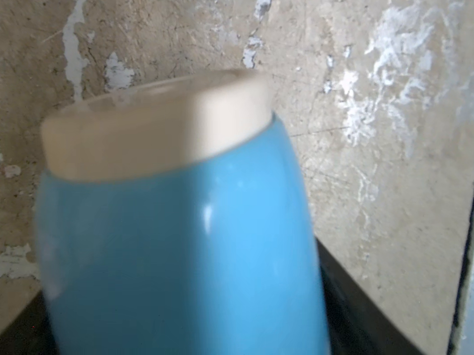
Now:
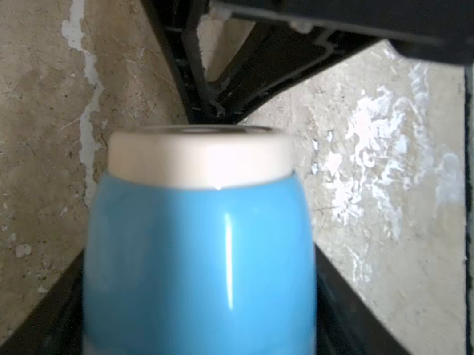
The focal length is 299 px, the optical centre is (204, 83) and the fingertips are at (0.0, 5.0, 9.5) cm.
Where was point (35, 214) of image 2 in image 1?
[21, 135]
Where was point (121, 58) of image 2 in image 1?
out of view
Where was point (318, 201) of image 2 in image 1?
[328, 121]
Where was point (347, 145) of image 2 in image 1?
[365, 62]
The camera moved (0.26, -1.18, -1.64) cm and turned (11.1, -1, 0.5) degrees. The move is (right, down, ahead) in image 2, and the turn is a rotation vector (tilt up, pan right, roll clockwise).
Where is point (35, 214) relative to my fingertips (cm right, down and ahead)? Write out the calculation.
In image 1: (21, 135)
Lens distortion: small
Corrected for the turn = (21, 135) rotated by (-11.1, 1, -0.5) degrees = (19, 198)
Shift in x = 19 − 35 = -16 px
Pixels from centre = 19 − 204 = -185 px
Depth = (focal length × move right − pixels from centre × move ahead) / shift = (299 × 0.26 − (-185) × (-1.64)) / (-16) = (77.74 − 303.4) / (-16) = -225.66 / (-16) = 14.1 cm
Right of the camera ≈ -8.0 cm
Down from the camera ≈ 5.8 cm
Offset = (right, down, depth) − fingertips = (-8.0, 5.8, 14.1) − (0.0, 5.0, 9.5) = (-8.0, 0.8, 4.6) cm
If I closed now, would that point be between the fingertips? no
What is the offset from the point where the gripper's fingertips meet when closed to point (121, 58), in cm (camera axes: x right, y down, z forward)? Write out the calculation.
In image 1: out of view, so can't triangulate
Estimated depth ≈ 14.8 cm
Right of the camera = (x − centre x) × depth / focal length = (121 − 204) × 14.8 / 299 = -4.1 cm
Down from the camera = (y − centre y) × depth / focal length = (58 − 83) × 14.8 / 299 = -1.2 cm
Offset = (right, down, depth) − fingertips = (-4.1, -1.2, 14.8) − (0.0, 5.0, 9.5) = (-4.1, -6.2, 5.3) cm
If I closed now, would that point be between the fingertips? no
